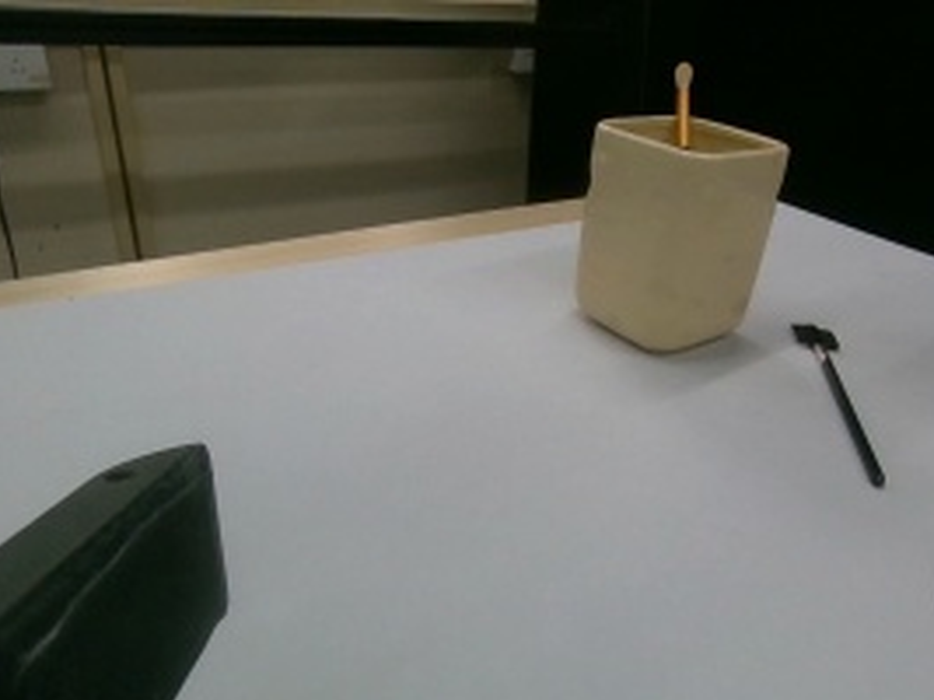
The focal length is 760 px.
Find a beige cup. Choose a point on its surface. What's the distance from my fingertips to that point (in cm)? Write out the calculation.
Where the fingertips would meet: pixel (573, 471), depth ≈ 11.4 cm
Beige cup: pixel (680, 204), depth ≈ 37.6 cm
Ahead = object depth - fingertip depth = 37.6 - 11.4 = 26.2 cm
Right of the fingertips ≈ 7.6 cm
Down from the fingertips ≈ -11.5 cm
Straight-line distance = √(ahead² + right² + down²) = √(26.2² + 7.6² + (-11.5)²) = 29.6 cm
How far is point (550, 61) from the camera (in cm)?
140.8
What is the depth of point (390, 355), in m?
0.396
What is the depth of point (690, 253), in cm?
38.7
